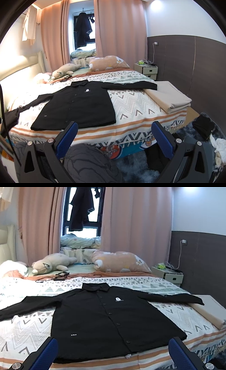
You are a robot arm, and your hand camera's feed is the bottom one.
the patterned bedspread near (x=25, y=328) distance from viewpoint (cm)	40
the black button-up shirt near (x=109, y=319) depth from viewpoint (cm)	53
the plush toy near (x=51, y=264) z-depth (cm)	137
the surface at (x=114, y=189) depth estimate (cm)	170
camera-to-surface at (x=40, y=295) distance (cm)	76
